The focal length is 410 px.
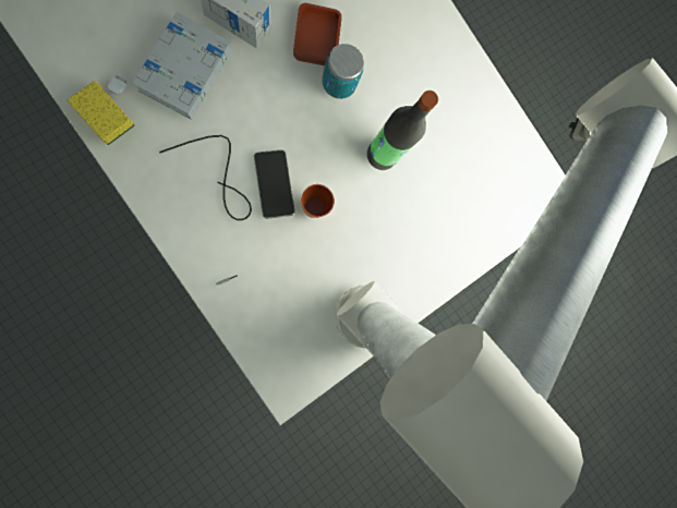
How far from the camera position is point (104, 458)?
1381 mm

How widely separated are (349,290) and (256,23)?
60.3cm

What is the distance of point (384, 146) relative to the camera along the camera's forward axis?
0.85 meters

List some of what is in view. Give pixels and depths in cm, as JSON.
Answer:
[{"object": "phone", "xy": [274, 183], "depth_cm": 92.8}, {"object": "tray", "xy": [316, 33], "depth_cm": 97.5}, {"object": "book", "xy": [183, 65], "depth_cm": 88.8}]

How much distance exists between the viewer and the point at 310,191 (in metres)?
0.89

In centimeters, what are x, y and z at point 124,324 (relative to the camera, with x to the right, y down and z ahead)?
(-73.9, 24.3, 142.2)

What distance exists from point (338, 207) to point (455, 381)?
2.292 ft

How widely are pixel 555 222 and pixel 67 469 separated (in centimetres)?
164.2

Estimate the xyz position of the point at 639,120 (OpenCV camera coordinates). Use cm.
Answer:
(37.9, -16.8, 52.2)

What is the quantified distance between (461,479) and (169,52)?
3.115ft

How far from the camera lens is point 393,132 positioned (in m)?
0.79

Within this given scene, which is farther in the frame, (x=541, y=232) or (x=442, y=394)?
(x=541, y=232)

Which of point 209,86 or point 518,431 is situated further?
point 209,86

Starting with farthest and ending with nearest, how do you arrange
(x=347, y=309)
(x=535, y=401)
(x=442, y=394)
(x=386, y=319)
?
(x=347, y=309)
(x=386, y=319)
(x=535, y=401)
(x=442, y=394)

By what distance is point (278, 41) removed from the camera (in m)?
0.96

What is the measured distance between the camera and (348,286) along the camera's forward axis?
0.95 metres

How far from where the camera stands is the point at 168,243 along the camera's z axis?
0.89m

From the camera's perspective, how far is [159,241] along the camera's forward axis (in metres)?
0.89
